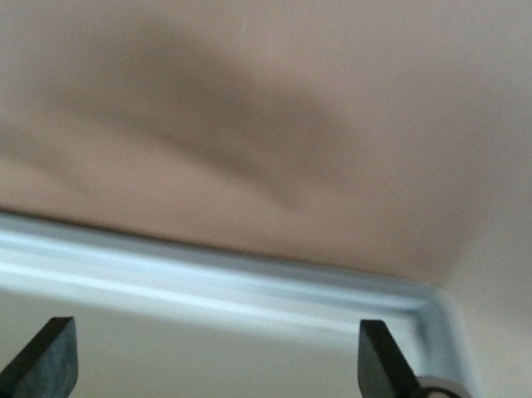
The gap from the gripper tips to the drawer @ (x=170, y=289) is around 6.2 centimetres.
